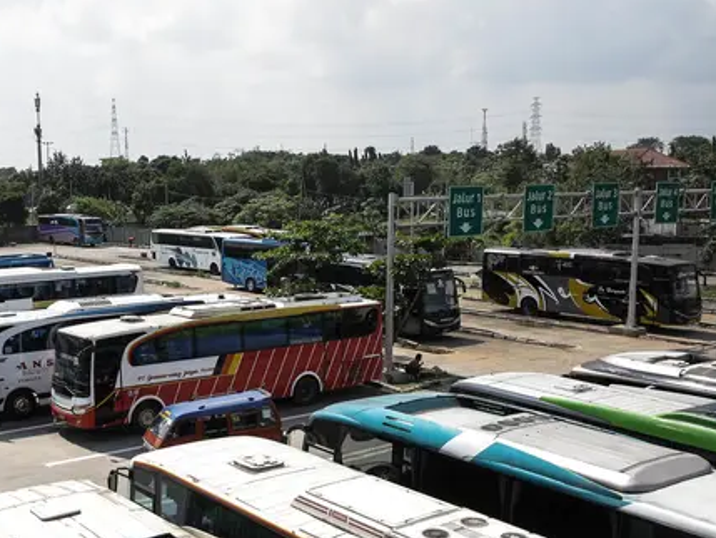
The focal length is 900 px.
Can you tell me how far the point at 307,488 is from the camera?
891cm

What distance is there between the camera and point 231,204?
78.7 meters

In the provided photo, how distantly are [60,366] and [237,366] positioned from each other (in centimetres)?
365

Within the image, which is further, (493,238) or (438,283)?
(493,238)

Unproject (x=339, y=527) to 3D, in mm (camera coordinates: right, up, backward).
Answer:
(-169, -2321, -8080)

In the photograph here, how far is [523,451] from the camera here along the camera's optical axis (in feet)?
31.8

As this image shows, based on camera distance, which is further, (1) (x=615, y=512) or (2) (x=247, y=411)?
(2) (x=247, y=411)

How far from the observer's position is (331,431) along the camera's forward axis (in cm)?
1194

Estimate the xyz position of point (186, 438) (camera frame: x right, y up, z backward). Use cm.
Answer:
(-280, -277, -1439)

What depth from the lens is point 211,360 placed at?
18.2 meters

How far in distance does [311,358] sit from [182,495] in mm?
10535

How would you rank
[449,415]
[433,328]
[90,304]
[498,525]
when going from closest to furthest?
[498,525] → [449,415] → [90,304] → [433,328]

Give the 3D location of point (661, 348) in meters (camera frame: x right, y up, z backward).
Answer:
(8.89, -2.36, -27.81)

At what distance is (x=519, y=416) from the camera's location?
35.9 feet

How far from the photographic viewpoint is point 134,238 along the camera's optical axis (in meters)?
72.6

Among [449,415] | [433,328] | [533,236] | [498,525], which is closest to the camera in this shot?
[498,525]

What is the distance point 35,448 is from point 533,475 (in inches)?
417

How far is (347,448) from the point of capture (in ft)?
38.3

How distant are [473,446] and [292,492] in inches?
90.4

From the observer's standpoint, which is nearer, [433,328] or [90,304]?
[90,304]

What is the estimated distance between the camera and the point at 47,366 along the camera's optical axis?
18.8m

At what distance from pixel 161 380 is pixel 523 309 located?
20244 millimetres

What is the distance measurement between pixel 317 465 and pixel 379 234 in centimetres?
4376
